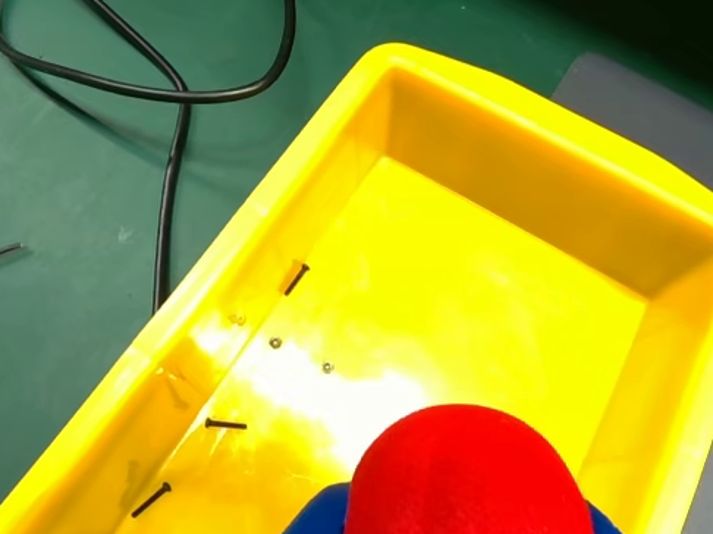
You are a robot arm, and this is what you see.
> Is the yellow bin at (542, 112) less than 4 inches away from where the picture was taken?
no
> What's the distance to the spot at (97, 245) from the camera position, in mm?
206
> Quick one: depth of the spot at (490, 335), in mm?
186
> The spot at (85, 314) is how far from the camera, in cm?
19.6
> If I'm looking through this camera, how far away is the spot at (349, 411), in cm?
17.8
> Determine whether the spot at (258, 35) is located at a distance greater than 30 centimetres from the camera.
no
